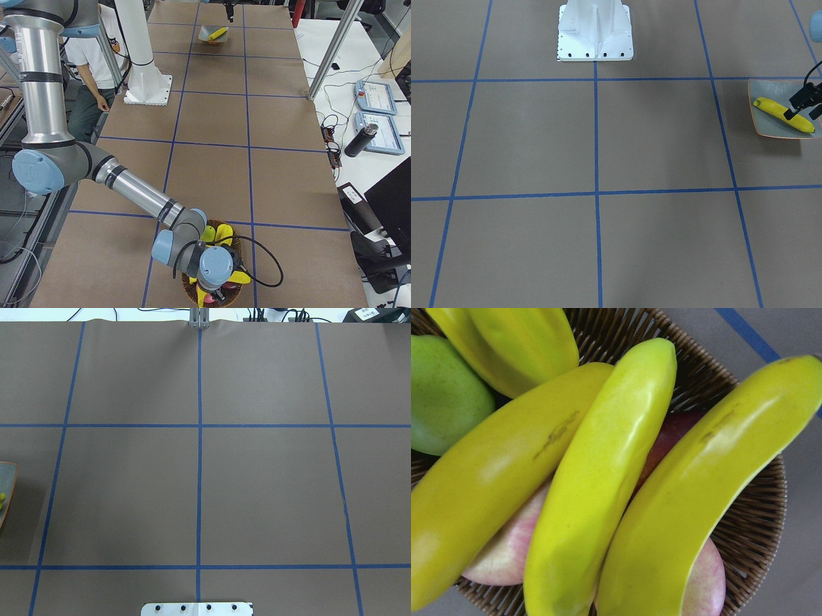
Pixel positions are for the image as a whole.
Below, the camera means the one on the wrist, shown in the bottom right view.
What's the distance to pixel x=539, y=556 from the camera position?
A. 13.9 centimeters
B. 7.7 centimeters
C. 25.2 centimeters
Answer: A.
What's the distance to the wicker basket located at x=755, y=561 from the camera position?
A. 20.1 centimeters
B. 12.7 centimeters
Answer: A.
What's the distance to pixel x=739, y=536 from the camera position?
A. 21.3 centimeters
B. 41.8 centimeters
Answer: A.
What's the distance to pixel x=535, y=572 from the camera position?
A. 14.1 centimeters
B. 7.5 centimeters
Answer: A.
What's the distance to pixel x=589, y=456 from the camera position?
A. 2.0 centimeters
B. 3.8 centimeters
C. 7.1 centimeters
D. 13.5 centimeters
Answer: D.
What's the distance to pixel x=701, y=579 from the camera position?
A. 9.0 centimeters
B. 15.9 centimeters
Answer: B.
